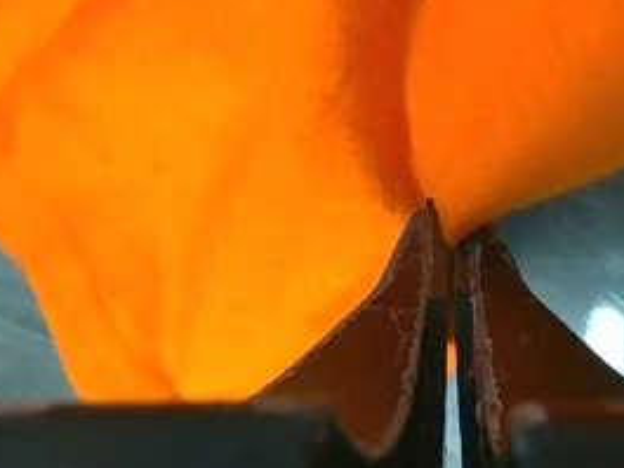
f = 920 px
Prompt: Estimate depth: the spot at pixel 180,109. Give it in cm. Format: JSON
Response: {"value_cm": 17}

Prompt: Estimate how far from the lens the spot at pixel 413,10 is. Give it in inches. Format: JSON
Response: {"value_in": 5}

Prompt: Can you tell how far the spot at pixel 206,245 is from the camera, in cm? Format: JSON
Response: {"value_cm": 19}

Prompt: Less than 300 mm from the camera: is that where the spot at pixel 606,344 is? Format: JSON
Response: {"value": true}

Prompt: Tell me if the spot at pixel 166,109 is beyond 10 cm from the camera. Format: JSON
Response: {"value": true}

